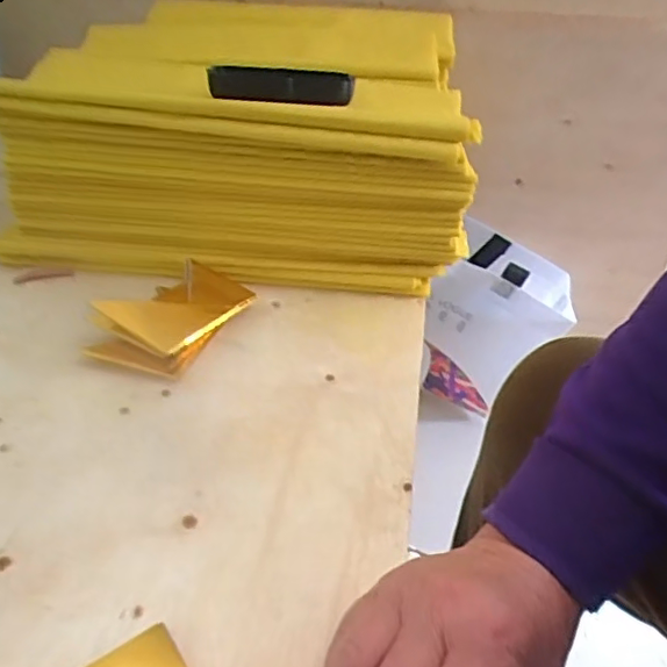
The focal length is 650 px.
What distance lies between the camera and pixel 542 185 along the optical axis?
0.953 m

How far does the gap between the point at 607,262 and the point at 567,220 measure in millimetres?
86

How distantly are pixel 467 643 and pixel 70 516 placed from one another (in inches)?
8.70

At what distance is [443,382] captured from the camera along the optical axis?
1015mm

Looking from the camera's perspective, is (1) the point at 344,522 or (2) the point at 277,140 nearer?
(1) the point at 344,522

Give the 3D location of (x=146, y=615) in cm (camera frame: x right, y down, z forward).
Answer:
(-8.7, 13.1, 30.3)

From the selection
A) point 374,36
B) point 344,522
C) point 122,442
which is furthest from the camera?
point 374,36

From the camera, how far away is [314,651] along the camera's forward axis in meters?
0.292

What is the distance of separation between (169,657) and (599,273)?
0.876 metres

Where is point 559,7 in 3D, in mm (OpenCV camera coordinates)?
(287, -414, 830)

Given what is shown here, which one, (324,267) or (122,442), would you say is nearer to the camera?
(122,442)

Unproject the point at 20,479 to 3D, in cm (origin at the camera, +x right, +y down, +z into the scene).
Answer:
(-17.7, 8.2, 36.6)

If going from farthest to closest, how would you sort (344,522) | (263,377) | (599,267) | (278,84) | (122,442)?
(599,267) → (278,84) → (263,377) → (122,442) → (344,522)

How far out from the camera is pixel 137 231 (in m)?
0.535

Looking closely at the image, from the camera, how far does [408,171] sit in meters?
0.489

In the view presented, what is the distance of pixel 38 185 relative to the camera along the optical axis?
1.713 ft

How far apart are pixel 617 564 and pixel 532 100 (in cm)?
72.8

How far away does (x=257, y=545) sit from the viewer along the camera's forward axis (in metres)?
0.339

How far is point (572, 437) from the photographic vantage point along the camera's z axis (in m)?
0.309

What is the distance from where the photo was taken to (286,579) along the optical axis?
12.71 inches

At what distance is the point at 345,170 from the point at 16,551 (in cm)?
33.2

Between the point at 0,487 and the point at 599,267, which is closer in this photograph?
the point at 0,487

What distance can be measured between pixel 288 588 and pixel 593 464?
155 millimetres
